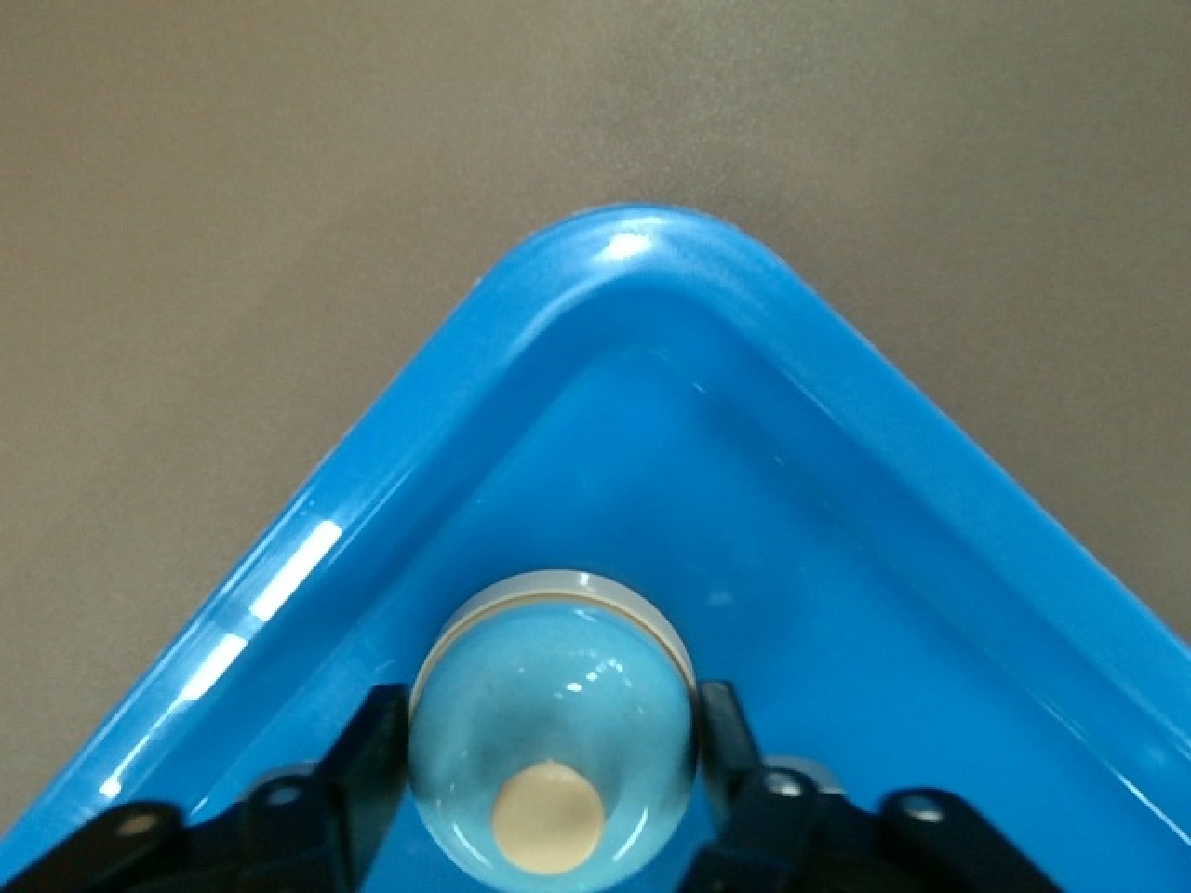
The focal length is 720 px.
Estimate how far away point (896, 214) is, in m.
0.16
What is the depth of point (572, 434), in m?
0.16
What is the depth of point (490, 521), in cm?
16.1
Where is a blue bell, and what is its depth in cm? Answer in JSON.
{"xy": [553, 746], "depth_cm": 12.1}
